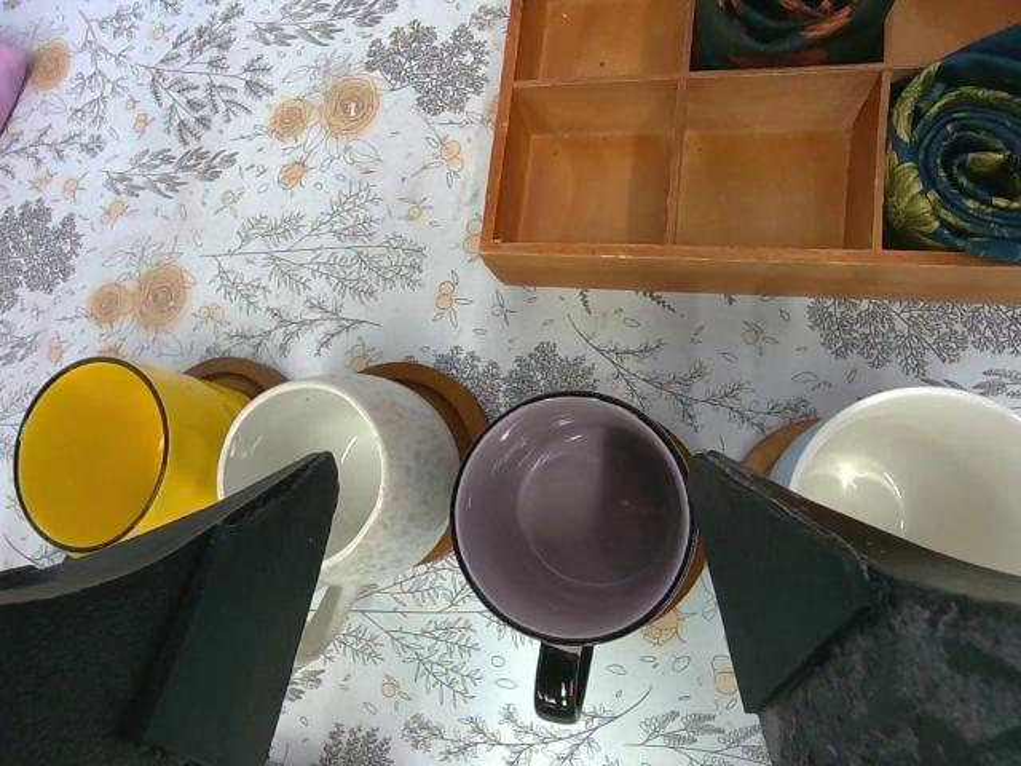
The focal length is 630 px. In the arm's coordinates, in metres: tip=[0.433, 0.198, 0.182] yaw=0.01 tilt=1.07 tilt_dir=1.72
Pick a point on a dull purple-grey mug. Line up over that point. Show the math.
Dull purple-grey mug: pixel (571, 527)
Where the gripper would land: (600, 487)
Error right in the picture ≈ -0.013 m
Error up in the picture ≈ -0.019 m
Picture right, in the arm's axes = (cos(yaw), sin(yaw)) = (cos(0.01), sin(0.01)) = (1.000, 0.010)
Picture up, in the arm's axes = (-sin(yaw), cos(yaw)) = (-0.010, 1.000)
Move = error right · picture right + error up · picture up = -0.013 · (1.000, 0.010) + (-0.019) · (-0.010, 1.000) = (-0.013, -0.019) m
Target = tip + move = (0.433, 0.198) + (-0.013, -0.019) = (0.420, 0.179) m
Length of the move = √((-0.013)² + (-0.019)²) = 0.023 m
Lined up before moving (within 0.02 m)? 0.023 ≥ 0.02, so no
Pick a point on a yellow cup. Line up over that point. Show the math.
Yellow cup: pixel (118, 446)
Where the gripper would land: (600, 487)
Error right in the picture ≈ -0.251 m
Error up in the picture ≈ 0.023 m
Picture right, in the arm's axes = (cos(yaw), sin(yaw)) = (cos(0.01), sin(0.01)) = (1.000, 0.010)
Picture up, in the arm's axes = (-sin(yaw), cos(yaw)) = (-0.010, 1.000)
Move = error right · picture right + error up · picture up = -0.251 · (1.000, 0.010) + 0.023 · (-0.010, 1.000) = (-0.251, 0.020) m
Target = tip + move = (0.433, 0.198) + (-0.251, 0.020) = (0.182, 0.218) m
Length of the move = √((-0.251)² + 0.020²) = 0.252 m
Lined up before moving (within 0.02 m)? 0.252 ≥ 0.02, so no
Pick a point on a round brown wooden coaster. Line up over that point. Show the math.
Round brown wooden coaster: pixel (452, 399)
Where the gripper would land: (600, 487)
Error right in the picture ≈ -0.076 m
Error up in the picture ≈ 0.047 m
Picture right, in the arm's axes = (cos(yaw), sin(yaw)) = (cos(0.01), sin(0.01)) = (1.000, 0.010)
Picture up, in the arm's axes = (-sin(yaw), cos(yaw)) = (-0.010, 1.000)
Move = error right · picture right + error up · picture up = -0.076 · (1.000, 0.010) + 0.047 · (-0.010, 1.000) = (-0.076, 0.046) m
Target = tip + move = (0.433, 0.198) + (-0.076, 0.046) = (0.357, 0.244) m
Length of the move = √((-0.076)² + 0.046²) = 0.089 m
Lined up before moving (within 0.02 m)? 0.089 ≥ 0.02, so no
